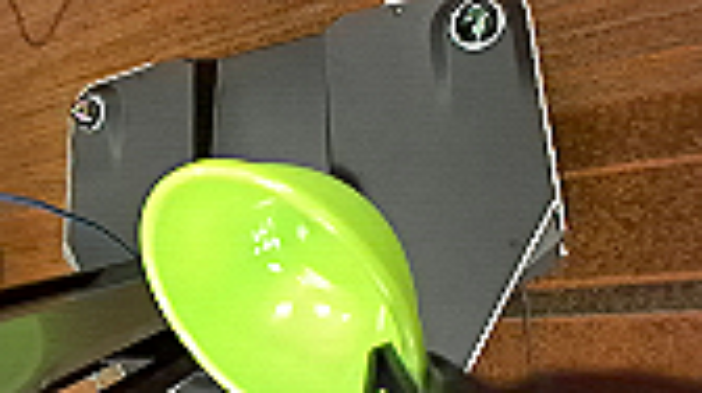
Q: How far is the glossy yellow-green round bowl at column 277, row 278 from me, looking through this camera?
A: 7.8 cm
B: 11.5 cm
C: 5.3 cm
D: 16.9 cm
A: D
Q: What is the Euclidean distance between the point at column 256, row 194 and the glossy yellow-green round bowl at column 277, row 278?
A: 18.9 cm
B: 4.4 cm
C: 9.1 cm
A: B
Q: Tell me how far into the scene the point at column 373, row 252 sits, measured from the camera.
A: 42.6 cm
B: 6.0 cm
C: 22.1 cm
D: 11.5 cm
A: D
Q: Which is further off, the point at column 139, row 110 or the point at column 256, row 194?
A: the point at column 256, row 194
B: the point at column 139, row 110
A: B
Q: Does the point at column 43, row 64 lie farther from the camera than the point at column 302, row 127?
A: No
B: Yes
A: B
Q: Which of these is closer to the viewer: the point at column 524, row 85 or the point at column 152, row 152?
A: the point at column 152, row 152
B: the point at column 524, row 85
A: B
